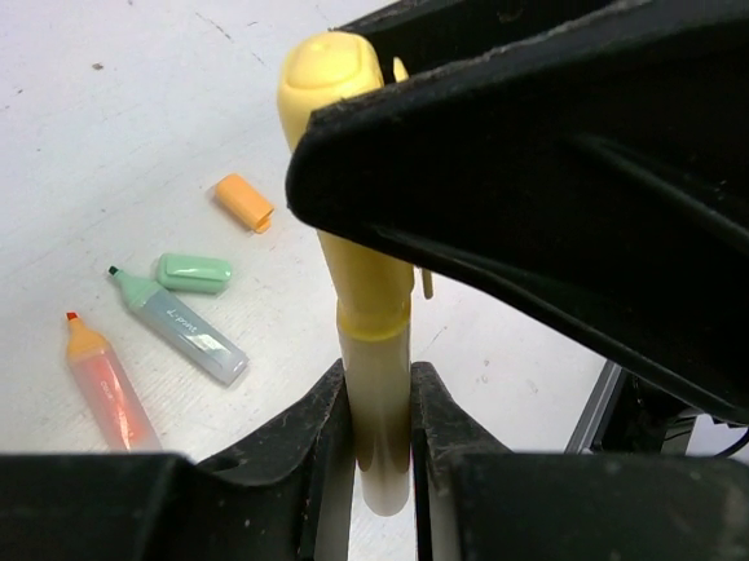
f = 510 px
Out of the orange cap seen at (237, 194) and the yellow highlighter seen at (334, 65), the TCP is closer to the yellow highlighter.
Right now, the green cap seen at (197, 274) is 23 centimetres from the gripper tips.
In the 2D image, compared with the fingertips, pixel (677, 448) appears lower.
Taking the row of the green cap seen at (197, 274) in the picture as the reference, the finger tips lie below it.
